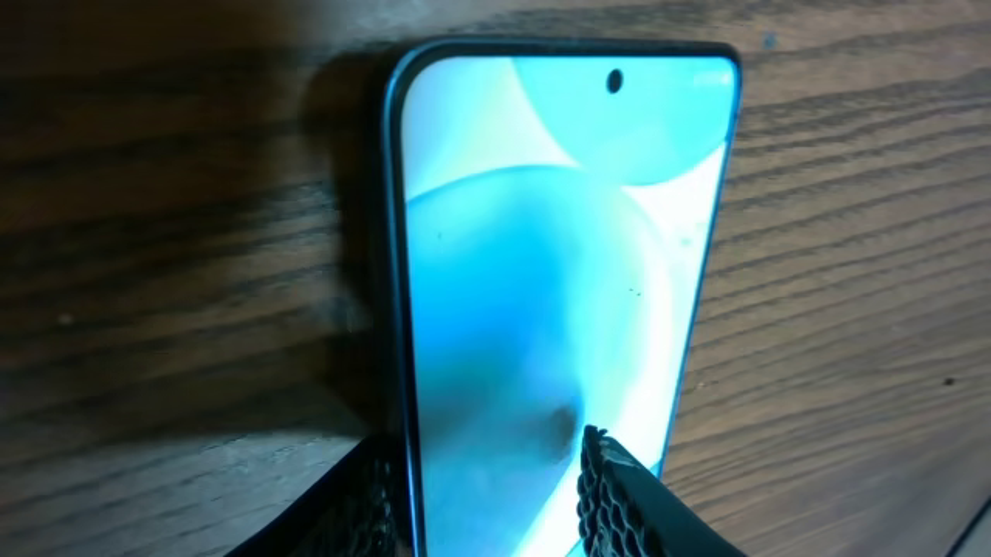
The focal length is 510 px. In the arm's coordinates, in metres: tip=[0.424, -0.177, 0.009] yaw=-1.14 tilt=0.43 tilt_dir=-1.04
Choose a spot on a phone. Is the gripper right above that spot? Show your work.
Phone: pixel (555, 138)
Going straight down, the gripper lands at: (489, 454)
Gap right in the picture ~ 0.011 m
Gap up in the picture ~ 0.058 m
Picture right, in the arm's axes = (cos(yaw), sin(yaw)) = (cos(-1.14), sin(-1.14)) = (0.418, -0.909)
Picture up, in the arm's axes = (-sin(yaw), cos(yaw)) = (0.909, 0.418)
Move = gap right * picture right + gap up * picture up = 0.011 * (0.418, -0.909) + 0.058 * (0.909, 0.418) = (0.057, 0.014) m
New position = tip + move = (0.424, -0.177) + (0.057, 0.014) = (0.481, -0.163) m
Length of the move = sqrt(0.057**2 + 0.014**2) = 0.059 m
Lined up (within 0.02 m)? 0.059 >= 0.02, so no
